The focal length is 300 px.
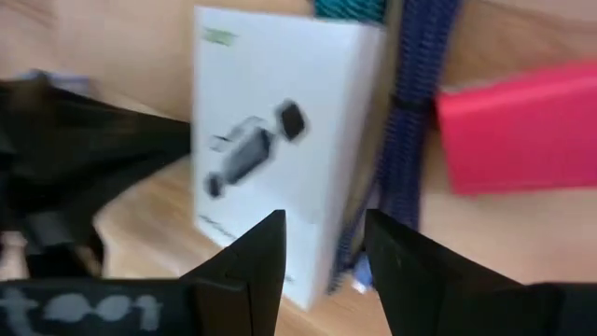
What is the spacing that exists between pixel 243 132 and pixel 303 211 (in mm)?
42

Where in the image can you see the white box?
(279, 140)

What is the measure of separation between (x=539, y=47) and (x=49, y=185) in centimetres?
19.8

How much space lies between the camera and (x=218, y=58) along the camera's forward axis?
0.417 feet

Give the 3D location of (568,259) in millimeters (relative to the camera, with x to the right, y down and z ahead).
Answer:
(101, 33, 112)

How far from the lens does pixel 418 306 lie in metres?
0.069

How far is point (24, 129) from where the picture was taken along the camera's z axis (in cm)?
11.6

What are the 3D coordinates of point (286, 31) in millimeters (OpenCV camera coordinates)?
(-5, -48, 103)

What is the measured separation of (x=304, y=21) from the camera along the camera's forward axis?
98mm

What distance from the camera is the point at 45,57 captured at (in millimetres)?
211

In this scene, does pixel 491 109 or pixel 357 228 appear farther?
pixel 357 228

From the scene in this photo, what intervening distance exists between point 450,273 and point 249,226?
0.320 ft

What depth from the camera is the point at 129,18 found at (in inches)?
6.57

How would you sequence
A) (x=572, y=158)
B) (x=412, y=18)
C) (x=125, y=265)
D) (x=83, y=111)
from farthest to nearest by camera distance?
(x=125, y=265) > (x=83, y=111) > (x=412, y=18) > (x=572, y=158)

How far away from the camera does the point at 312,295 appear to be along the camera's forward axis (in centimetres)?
13.2

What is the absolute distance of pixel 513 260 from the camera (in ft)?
0.397

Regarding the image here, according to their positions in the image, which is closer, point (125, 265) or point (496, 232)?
point (496, 232)

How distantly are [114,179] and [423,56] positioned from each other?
14.8 centimetres
